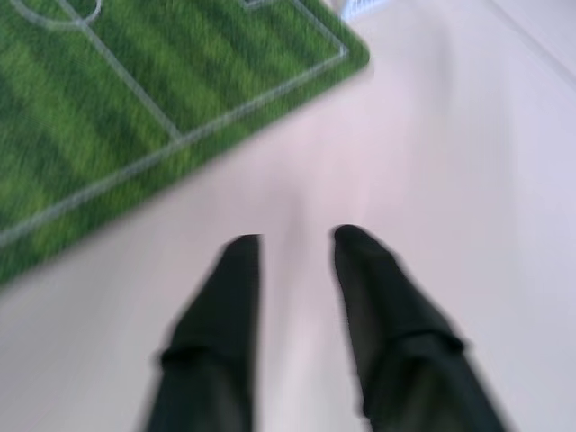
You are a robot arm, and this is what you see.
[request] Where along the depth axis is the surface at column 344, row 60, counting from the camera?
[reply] I'd estimate 18.4 centimeters.
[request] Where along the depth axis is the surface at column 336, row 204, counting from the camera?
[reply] I'd estimate 15.0 centimeters.
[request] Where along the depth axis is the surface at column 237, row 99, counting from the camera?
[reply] I'd estimate 15.9 centimeters.
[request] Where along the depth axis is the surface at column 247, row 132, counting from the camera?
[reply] I'd estimate 15.4 centimeters.
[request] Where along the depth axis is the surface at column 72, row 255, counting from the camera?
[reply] I'd estimate 12.0 centimeters.
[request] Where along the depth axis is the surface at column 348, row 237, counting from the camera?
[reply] I'd estimate 8.8 centimeters.
